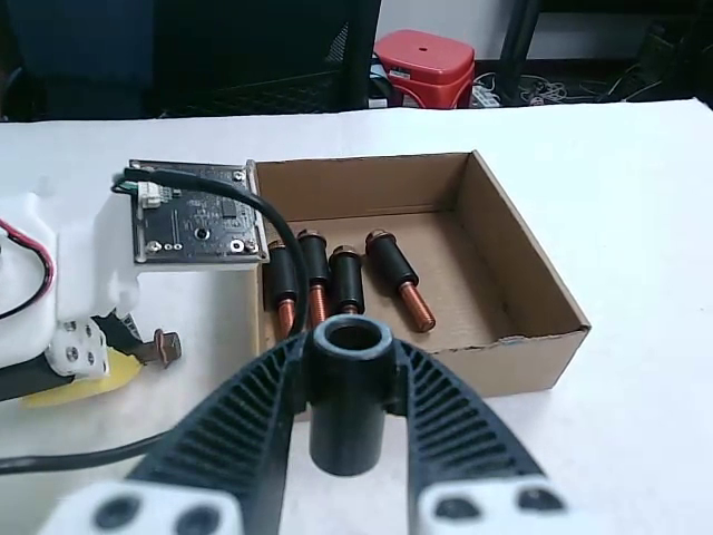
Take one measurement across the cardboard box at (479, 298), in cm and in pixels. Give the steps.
Physical size ≈ 17.4 cm
Edges: (355, 158), (554, 383)
Size in the image = √((554 - 355)² + (383 - 158)²) = 300 px
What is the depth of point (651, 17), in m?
2.096
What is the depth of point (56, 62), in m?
0.432
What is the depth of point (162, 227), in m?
0.161
